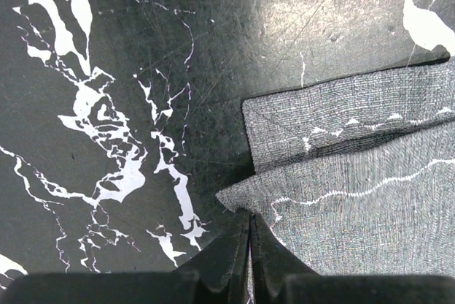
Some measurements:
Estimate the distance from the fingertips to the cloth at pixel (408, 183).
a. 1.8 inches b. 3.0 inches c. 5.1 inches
b
